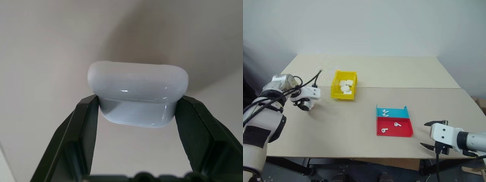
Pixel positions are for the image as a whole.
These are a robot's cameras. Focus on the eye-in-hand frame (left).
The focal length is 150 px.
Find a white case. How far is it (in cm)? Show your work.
Pixel: (137, 93)
Edge pixels: (93, 92), (181, 97)
Size in the image = √((181 − 93)² + (97 − 92)²) = 88 px
Actual size ≈ 4.9 cm
Depth = focal length × actual size / size in the image = 150 × 4.9 / 88 = 8.4 cm
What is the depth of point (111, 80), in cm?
8.1
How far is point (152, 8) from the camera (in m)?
0.08
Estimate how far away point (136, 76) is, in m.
0.08
